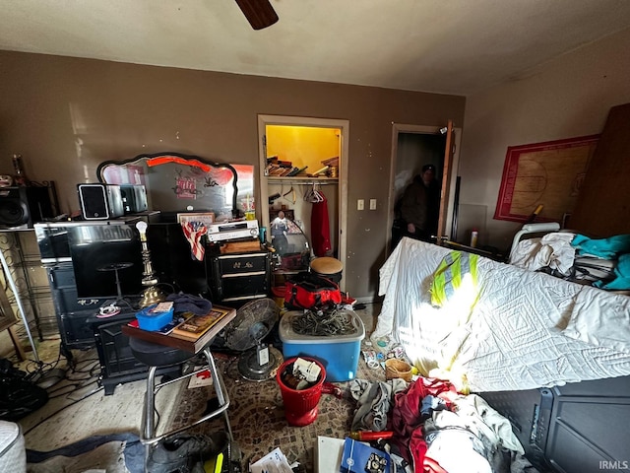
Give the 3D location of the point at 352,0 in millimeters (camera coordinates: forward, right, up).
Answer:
(1331, 215, 1337)

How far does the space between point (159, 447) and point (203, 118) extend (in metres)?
2.43

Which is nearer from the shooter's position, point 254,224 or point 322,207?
point 254,224

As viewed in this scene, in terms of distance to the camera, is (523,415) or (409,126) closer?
(523,415)

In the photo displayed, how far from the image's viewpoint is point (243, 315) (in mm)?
1456

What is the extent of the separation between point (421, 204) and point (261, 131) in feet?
6.76

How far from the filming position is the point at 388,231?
2.91 meters

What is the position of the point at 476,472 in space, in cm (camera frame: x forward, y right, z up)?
(106, 73, -107)

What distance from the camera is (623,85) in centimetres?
156

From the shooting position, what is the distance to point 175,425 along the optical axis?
1418 mm

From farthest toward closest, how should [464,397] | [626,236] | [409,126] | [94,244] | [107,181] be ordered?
[409,126]
[107,181]
[94,244]
[464,397]
[626,236]

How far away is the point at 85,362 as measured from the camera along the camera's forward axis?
197 cm

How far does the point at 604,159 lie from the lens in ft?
5.29

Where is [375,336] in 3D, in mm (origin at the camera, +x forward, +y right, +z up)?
(2234, 576, -951)

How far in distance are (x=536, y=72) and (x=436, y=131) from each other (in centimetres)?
90

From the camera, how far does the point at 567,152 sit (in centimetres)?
187

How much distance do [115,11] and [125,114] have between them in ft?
2.93

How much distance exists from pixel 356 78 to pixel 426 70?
644 mm

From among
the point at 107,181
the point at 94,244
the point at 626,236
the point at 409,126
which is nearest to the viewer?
the point at 626,236

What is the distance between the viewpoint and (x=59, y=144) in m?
2.02

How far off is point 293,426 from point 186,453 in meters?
0.60

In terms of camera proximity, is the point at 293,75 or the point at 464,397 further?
the point at 293,75

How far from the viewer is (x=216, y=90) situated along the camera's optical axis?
2.24 metres
